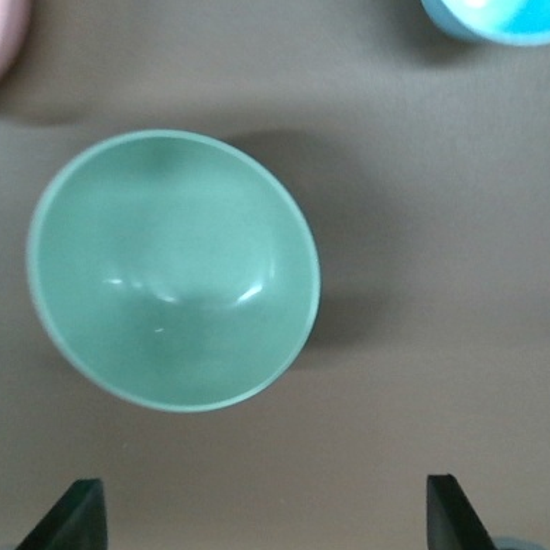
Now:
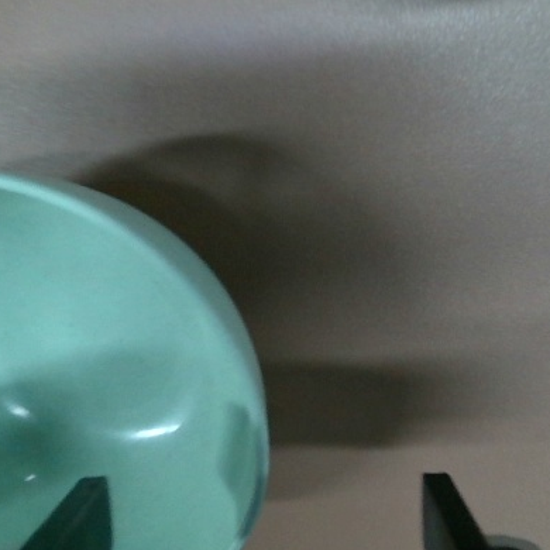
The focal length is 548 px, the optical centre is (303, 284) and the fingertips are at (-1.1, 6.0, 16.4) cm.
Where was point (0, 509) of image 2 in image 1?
[139, 347]
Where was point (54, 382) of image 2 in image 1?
[183, 272]
